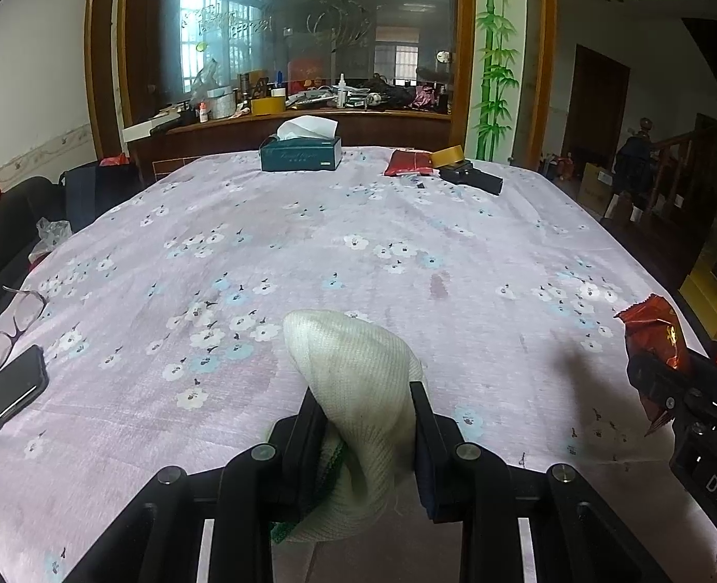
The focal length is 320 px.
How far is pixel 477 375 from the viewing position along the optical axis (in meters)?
0.20

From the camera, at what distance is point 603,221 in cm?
243.3

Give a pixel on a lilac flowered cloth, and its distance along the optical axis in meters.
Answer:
(317, 254), 0.318 meters

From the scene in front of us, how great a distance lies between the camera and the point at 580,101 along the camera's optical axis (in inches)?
119.19

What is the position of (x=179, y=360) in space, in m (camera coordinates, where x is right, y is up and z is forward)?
(-0.132, -0.049, 0.204)

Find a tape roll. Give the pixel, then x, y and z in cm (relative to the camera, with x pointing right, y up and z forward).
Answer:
(446,157), at (17.0, 26.4, 57.0)

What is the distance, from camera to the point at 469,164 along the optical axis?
58.5 centimetres

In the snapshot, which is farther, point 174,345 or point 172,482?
point 174,345

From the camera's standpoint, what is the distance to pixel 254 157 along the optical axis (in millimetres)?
683

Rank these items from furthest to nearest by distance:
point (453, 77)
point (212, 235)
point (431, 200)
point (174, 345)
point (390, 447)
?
point (453, 77)
point (431, 200)
point (212, 235)
point (174, 345)
point (390, 447)

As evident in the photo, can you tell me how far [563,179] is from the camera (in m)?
3.50

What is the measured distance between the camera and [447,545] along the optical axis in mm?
110

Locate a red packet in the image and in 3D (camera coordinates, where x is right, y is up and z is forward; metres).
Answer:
(407, 163), at (0.093, 0.246, 0.573)

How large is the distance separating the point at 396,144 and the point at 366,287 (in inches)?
29.16

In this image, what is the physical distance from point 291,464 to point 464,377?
150 millimetres

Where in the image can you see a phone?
(0,405)

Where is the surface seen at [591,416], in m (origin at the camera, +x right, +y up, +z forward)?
(0.157, -0.082, 0.160)

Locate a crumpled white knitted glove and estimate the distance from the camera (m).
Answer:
(358,379), 0.098 m

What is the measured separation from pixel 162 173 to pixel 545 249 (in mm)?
1276

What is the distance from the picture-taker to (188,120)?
2.951 feet

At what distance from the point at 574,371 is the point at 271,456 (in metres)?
0.22

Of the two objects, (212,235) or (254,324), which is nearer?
(254,324)

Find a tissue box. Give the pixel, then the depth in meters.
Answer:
(301, 153), 0.548 meters
